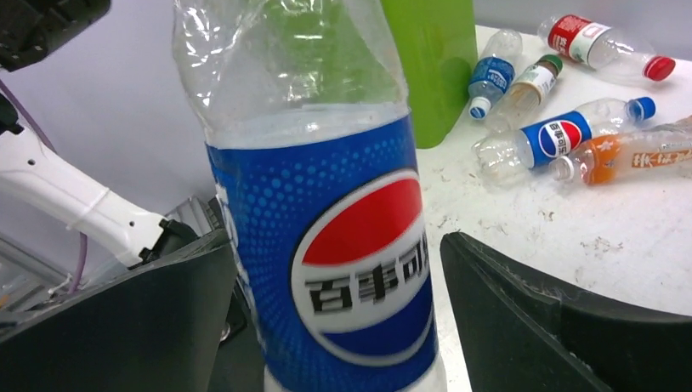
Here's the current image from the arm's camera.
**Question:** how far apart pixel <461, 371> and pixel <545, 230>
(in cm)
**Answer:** 19.9 centimeters.

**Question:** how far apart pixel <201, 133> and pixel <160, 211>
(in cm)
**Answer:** 19.2 centimeters.

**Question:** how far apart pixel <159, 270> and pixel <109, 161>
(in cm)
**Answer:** 70.7 centimeters.

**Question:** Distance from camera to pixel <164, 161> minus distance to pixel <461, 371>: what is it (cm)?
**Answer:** 35.2 centimeters.

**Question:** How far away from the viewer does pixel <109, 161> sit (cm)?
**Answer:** 67.9 centimeters.

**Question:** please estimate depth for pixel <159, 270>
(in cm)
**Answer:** 9.6 centimeters.

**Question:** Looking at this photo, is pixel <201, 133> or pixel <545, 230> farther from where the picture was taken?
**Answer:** Pixel <201, 133>.

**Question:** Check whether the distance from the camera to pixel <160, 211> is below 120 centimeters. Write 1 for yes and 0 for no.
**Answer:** 1

